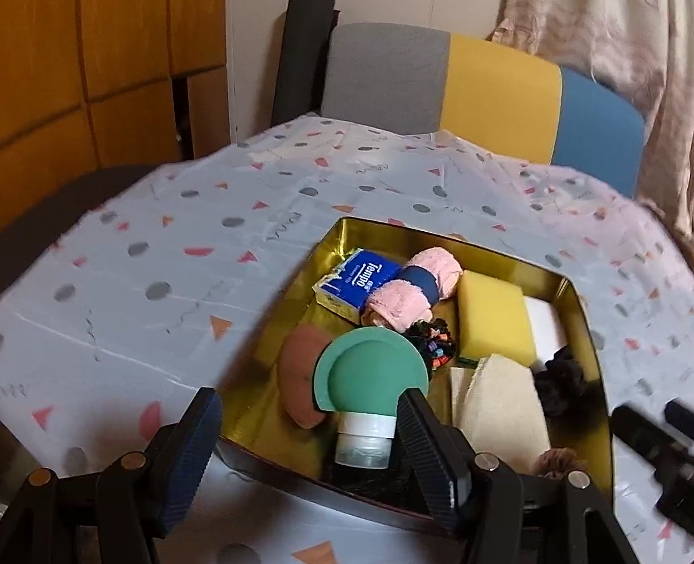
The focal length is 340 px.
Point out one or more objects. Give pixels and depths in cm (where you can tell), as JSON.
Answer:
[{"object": "beaded hair tie", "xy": [433, 345]}, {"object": "yellow sponge", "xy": [494, 320], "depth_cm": 28.7}, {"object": "gold tray", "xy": [583, 338], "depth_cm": 26.9}, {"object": "tissue pack", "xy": [358, 281], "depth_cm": 31.8}, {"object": "pink towel roll", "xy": [411, 292], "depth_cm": 29.1}, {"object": "green squeeze bottle", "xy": [369, 381], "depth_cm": 20.5}]

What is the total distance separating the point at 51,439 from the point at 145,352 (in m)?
0.124

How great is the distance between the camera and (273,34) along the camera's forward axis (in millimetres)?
1106

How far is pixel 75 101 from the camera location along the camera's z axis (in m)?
0.562

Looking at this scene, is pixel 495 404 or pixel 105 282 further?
pixel 105 282

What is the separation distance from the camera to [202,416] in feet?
0.300

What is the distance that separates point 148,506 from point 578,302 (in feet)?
1.235

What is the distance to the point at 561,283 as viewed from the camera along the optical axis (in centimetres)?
33.6

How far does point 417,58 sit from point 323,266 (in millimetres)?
905

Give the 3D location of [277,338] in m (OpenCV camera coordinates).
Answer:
(-0.056, 0.045, 0.266)

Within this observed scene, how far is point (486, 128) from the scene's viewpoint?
0.918 m

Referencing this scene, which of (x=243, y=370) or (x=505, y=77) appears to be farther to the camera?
(x=505, y=77)

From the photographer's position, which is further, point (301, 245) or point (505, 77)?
point (505, 77)

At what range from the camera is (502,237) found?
1.608 ft

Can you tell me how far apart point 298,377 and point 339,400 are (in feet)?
0.114

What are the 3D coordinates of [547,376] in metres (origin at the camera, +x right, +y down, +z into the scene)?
(0.174, 0.077, 0.248)

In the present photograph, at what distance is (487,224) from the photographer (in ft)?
1.710

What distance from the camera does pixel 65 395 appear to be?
212 millimetres
